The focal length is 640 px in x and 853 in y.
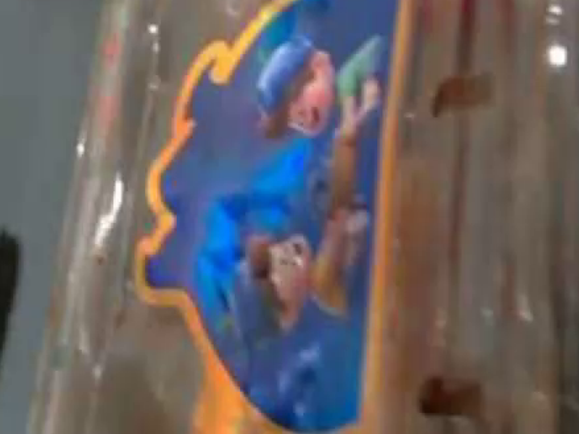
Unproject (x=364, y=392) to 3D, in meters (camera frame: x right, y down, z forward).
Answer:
(0.011, 0.020, 0.099)

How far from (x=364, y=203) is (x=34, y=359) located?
0.123 meters

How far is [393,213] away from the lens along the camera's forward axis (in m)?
0.105

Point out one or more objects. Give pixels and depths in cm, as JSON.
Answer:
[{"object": "tray", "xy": [335, 264], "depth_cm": 10.7}]

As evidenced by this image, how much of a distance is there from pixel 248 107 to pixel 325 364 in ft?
0.136

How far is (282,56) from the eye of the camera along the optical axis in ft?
0.407

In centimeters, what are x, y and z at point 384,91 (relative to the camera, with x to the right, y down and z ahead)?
(1.5, -1.5, 11.2)

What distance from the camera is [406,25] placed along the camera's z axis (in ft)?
0.372

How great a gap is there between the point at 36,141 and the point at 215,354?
12.6cm

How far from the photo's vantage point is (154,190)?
5.13 inches

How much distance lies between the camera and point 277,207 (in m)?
0.116

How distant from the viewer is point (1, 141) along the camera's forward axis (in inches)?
8.65

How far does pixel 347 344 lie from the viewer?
10.2 centimetres

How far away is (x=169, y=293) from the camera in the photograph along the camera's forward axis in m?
0.122

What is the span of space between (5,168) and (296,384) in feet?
0.501
